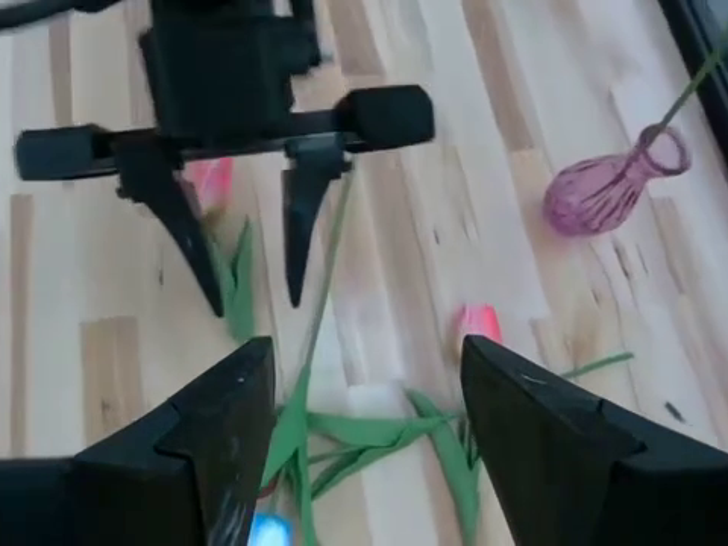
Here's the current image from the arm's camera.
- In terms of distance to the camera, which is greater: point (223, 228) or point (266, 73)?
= point (223, 228)
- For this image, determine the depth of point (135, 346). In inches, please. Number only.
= 12.8
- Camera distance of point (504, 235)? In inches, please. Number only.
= 16.5
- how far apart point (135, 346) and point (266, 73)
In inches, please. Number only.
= 9.2
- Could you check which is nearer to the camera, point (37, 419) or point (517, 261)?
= point (37, 419)
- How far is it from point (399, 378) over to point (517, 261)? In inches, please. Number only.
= 5.6
